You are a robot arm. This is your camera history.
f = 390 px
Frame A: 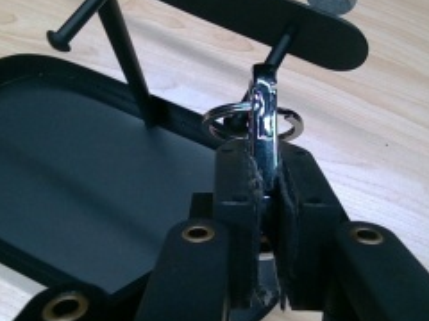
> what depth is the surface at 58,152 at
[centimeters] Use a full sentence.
The surface at 58,152 is at a depth of 31.8 cm.
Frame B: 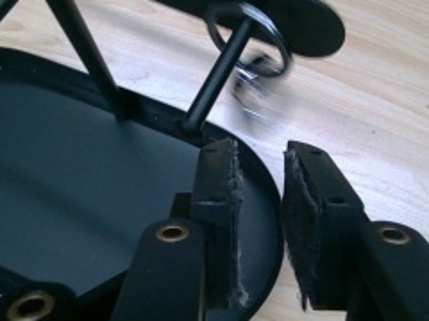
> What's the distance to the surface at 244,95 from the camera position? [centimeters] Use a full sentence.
In camera coordinates, the surface at 244,95 has a depth of 31.0 cm.
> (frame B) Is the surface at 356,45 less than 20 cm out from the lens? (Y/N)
N
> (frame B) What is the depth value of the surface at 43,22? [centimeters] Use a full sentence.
The z-distance from the camera to the surface at 43,22 is 33.3 cm.
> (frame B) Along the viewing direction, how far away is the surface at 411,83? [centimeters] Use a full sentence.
Along the camera's viewing axis, the surface at 411,83 is 31.2 cm out.
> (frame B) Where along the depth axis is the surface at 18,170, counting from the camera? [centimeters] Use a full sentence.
The estimated depth of the surface at 18,170 from the camera is 29.2 cm.
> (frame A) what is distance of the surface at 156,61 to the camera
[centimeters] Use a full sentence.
The camera sees the surface at 156,61 at a depth of 34.7 cm.
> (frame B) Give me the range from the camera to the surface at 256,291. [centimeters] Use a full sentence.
In camera coordinates, the surface at 256,291 has a depth of 26.6 cm.
